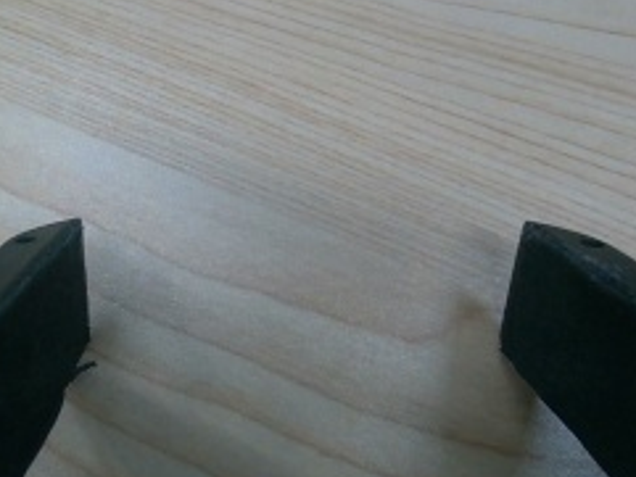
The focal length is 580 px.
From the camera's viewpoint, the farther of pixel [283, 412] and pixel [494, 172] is pixel [494, 172].
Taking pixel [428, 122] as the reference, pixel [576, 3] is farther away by 2.3 cm.
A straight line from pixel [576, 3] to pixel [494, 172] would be 6.0 cm long.
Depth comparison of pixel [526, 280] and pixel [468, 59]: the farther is pixel [468, 59].
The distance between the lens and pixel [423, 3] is 14.9 cm.
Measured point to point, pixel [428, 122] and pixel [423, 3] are 3.8 cm apart.
